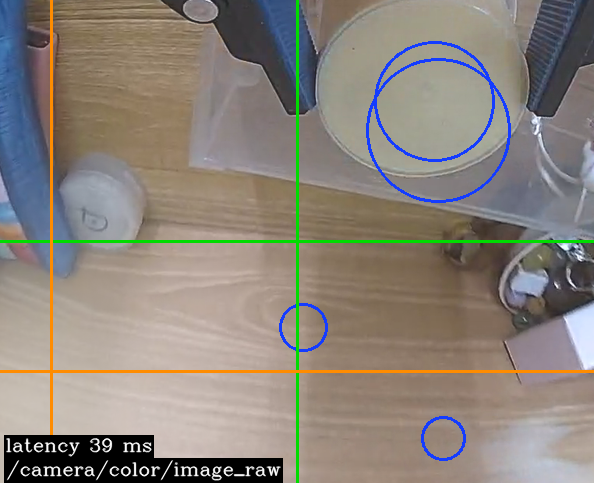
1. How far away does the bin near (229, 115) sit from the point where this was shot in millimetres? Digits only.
211
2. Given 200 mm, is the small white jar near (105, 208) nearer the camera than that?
No.
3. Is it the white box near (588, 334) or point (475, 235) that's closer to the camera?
white box near (588, 334)
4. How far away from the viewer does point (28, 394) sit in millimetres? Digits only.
259
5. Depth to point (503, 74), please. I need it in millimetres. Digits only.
100
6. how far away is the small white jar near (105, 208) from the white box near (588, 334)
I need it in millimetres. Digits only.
302
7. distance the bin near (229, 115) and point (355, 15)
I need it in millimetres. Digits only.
125
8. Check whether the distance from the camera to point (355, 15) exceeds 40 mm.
Yes.
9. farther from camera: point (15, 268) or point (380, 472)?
point (15, 268)
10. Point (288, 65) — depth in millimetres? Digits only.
97
